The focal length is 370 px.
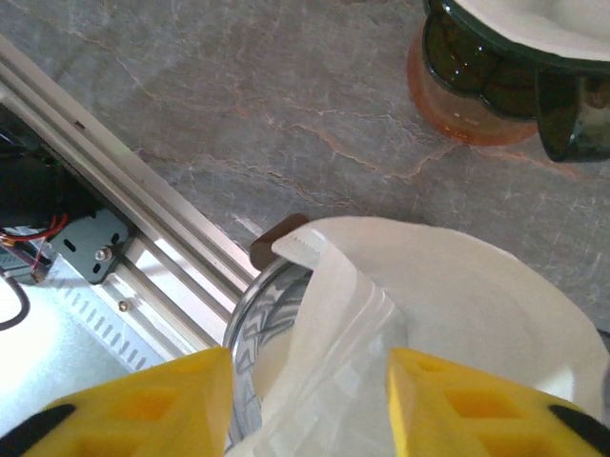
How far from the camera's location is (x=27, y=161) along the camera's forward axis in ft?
0.98

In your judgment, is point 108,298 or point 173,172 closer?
point 173,172

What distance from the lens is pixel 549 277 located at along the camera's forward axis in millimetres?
247

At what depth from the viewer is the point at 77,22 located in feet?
1.06

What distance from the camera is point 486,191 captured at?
252 mm

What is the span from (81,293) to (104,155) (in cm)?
13.3

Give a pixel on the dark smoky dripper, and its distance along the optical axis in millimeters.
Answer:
[482,59], 163 millimeters

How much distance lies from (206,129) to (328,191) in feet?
0.37

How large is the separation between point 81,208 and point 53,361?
0.16 m

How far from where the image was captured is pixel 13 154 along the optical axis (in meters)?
0.29

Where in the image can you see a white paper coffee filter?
(448, 315)

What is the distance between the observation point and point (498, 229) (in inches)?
9.93

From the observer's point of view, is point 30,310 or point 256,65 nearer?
point 256,65

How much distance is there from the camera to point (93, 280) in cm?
33.4

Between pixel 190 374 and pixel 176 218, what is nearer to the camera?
pixel 190 374

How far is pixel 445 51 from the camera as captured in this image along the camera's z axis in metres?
0.17

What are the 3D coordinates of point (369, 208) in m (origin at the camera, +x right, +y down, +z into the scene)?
(0.044, -0.012, 0.273)

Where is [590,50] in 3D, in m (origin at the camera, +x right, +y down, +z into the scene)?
(0.065, -0.040, 0.085)

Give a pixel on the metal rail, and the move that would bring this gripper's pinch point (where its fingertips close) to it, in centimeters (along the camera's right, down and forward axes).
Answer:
(144, 219), offset (-14.4, -4.0, 23.1)

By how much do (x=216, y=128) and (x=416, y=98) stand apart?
0.509 feet
